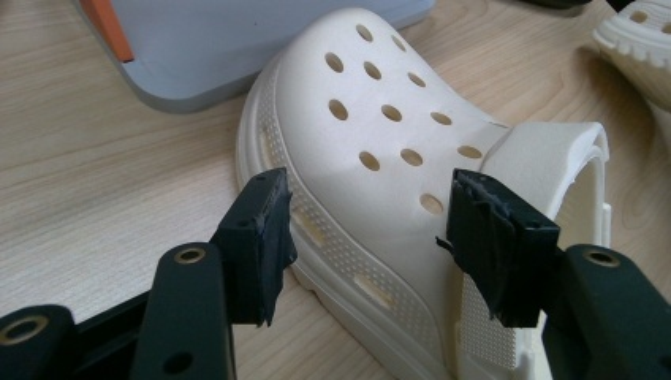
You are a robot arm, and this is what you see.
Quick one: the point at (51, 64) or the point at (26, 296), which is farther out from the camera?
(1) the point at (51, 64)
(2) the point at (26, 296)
(1)
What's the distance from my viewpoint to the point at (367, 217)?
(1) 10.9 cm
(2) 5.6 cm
(1)
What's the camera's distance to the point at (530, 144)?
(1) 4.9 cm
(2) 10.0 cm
(2)
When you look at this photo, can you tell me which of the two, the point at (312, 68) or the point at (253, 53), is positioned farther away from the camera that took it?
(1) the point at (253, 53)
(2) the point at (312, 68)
(1)
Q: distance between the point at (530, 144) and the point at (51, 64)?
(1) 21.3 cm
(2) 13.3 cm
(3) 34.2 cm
(1)
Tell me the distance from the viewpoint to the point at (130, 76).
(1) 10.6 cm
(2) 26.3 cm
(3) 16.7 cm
(3)
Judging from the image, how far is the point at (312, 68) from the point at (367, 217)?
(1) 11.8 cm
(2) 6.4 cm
(2)
